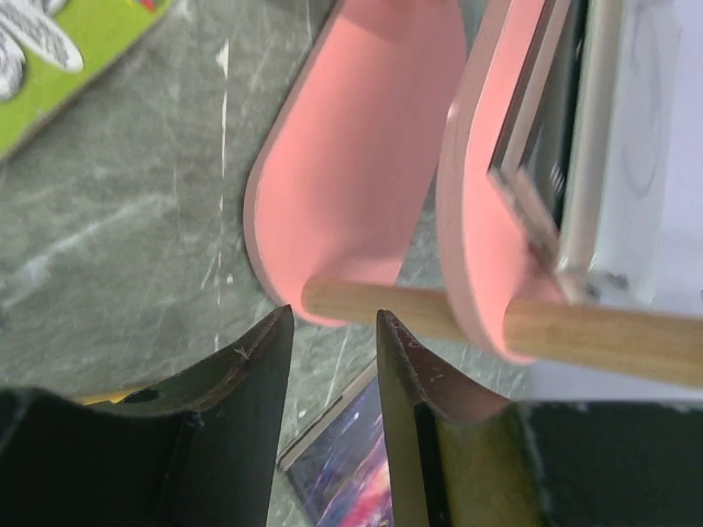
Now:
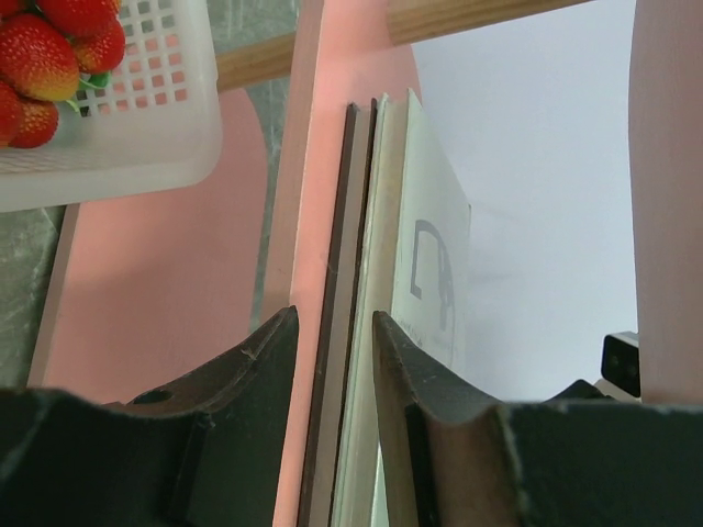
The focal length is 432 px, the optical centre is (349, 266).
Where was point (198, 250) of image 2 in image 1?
[401, 107]
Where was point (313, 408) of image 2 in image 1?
[520, 82]
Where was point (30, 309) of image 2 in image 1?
[284, 87]
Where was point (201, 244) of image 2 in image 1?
[404, 104]
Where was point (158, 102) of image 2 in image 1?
out of view
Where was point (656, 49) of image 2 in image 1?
out of view
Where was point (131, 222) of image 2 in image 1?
[363, 52]
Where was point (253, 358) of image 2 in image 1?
on the gripper
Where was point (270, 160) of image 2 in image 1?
hidden
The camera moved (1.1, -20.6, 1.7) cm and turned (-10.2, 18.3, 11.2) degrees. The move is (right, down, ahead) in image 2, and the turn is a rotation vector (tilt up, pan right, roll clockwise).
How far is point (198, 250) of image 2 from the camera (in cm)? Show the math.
Match in image 1: (401, 107)
Lens distortion: small
With the camera's turn undone = (401, 107) rotated by (10.2, -18.3, -11.2) degrees = (216, 13)
Shift in y = 13 − 250 = -237 px
Pixels from centre = 13 − 266 = -253 px
Depth = (focal length × move down − pixels from centre × move ahead) / shift = (432 × (-20.6) − (-253) × 1.7) / (-237) = (-8899.2 − (-430.1)) / (-237) = -8469.1 / (-237) = 35.7 cm
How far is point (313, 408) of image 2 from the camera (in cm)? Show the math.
Match in image 1: (520, 82)
Lens distortion: small
With the camera's turn undone = (520, 82) rotated by (10.2, -18.3, -11.2) degrees = (336, -21)
Shift in y = -21 − 408 = -429 px
Pixels from centre = -21 − 266 = -287 px
Depth = (focal length × move down − pixels from centre × move ahead) / shift = (432 × (-20.6) − (-287) × 1.7) / (-429) = (-8899.2 − (-487.9)) / (-429) = -8411.3 / (-429) = 19.6 cm
